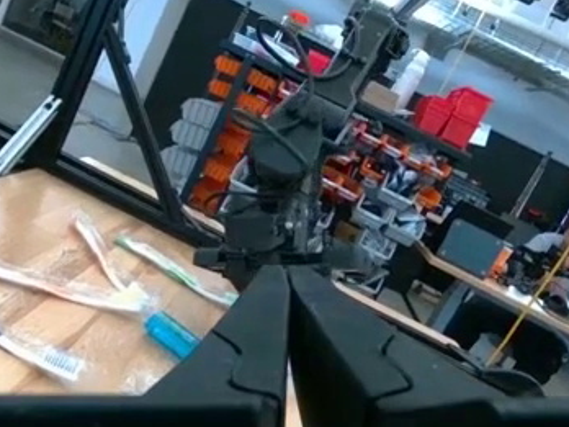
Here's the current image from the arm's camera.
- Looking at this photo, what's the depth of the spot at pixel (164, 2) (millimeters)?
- About 4551 millimeters.
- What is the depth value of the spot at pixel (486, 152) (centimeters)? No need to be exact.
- About 462 centimeters from the camera.
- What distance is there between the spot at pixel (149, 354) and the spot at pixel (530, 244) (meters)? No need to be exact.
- Roughly 2.79 meters in a straight line.
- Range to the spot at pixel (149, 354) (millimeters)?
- Maybe 460 millimeters.
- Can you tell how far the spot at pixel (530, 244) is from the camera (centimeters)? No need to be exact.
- That's 288 centimeters.
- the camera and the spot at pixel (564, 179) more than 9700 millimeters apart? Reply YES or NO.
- NO
